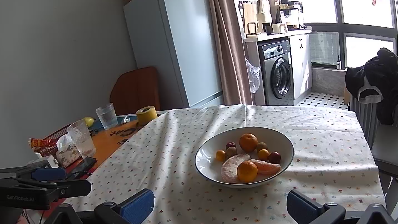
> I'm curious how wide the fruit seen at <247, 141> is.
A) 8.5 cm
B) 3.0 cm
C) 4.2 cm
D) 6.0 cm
C)
